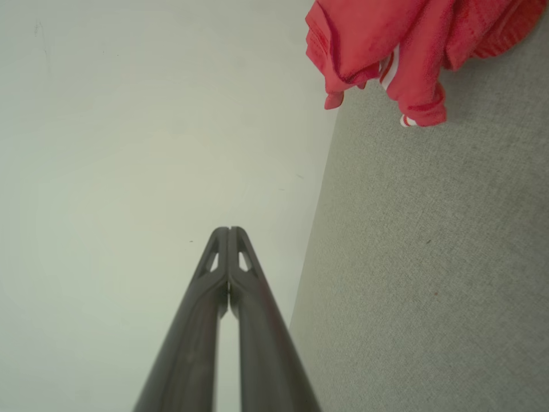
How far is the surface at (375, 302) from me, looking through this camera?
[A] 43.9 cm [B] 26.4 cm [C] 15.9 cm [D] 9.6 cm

B

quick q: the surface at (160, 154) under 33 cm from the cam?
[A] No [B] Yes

A

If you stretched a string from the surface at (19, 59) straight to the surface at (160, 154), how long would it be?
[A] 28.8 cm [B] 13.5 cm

A

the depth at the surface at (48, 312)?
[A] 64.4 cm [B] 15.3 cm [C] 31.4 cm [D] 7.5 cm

A

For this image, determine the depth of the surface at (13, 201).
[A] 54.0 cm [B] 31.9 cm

A

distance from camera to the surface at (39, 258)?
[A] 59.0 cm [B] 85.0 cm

A

